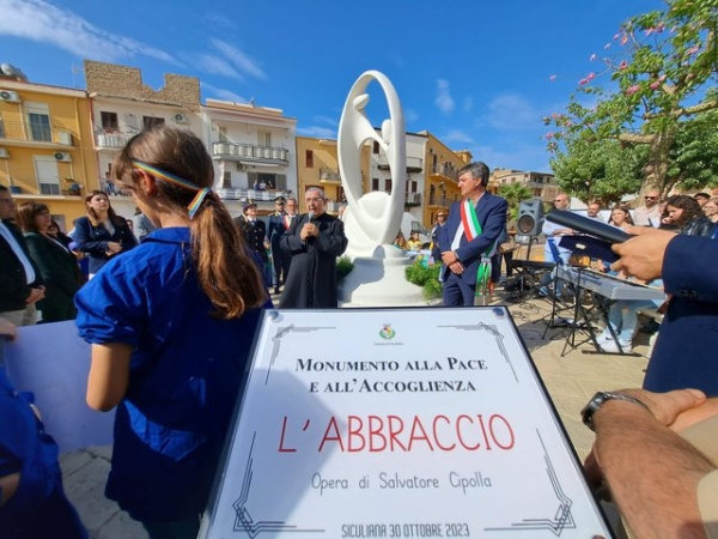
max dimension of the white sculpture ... 2.7 m
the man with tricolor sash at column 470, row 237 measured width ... 0.4 m
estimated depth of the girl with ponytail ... 1.1 m
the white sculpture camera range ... 4.7 m
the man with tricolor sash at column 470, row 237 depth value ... 2.8 m
